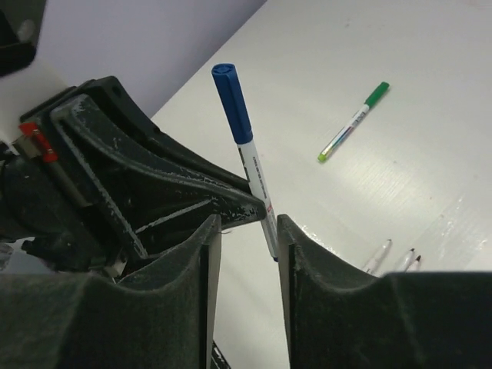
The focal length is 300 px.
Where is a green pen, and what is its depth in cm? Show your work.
Pixel: (381, 88)
Edge pixels: (319, 161), (387, 83)
Span in the image = √((387 − 319)² + (161 − 83)²) = 103 px
True span ≈ 14.3 cm
Distance = focal length × true span / span in the image = 300 × 14.3 / 103 = 41.7 cm
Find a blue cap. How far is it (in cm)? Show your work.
Pixel: (224, 74)
Edge pixels: (221, 64), (247, 142)
Span in the image = √((247 − 221)² + (142 − 64)²) = 82 px
True span ≈ 4.1 cm
Distance = focal length × true span / span in the image = 300 × 4.1 / 82 = 15.0 cm
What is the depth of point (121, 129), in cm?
16.8
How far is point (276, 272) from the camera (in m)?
0.38
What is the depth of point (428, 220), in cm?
32.5
